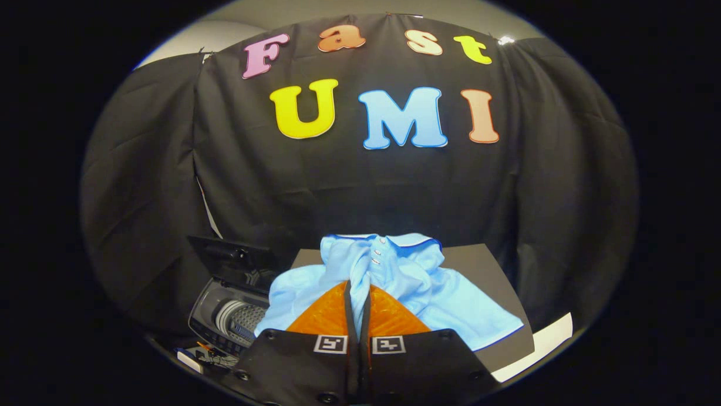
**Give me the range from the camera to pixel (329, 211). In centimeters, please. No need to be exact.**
90 cm

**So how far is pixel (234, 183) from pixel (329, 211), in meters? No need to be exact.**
0.52 m

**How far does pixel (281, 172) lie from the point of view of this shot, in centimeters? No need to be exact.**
83 cm

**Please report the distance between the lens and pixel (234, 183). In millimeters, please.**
787 mm

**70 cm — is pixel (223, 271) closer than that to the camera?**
yes

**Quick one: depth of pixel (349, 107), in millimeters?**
689 mm

